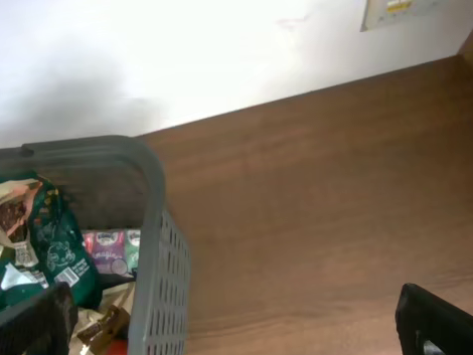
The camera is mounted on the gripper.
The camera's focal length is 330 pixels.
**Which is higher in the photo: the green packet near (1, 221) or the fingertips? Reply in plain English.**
The green packet near (1, 221) is higher in the photo.

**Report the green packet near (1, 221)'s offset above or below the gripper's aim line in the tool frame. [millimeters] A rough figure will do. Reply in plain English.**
You'd move 148 mm down.

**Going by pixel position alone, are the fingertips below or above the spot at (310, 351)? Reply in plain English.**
In the photo, the fingertips are above the spot at (310, 351).

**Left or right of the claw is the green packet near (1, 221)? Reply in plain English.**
Looks like left.

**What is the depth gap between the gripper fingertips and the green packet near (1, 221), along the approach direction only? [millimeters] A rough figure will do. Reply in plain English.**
Still 278 mm.

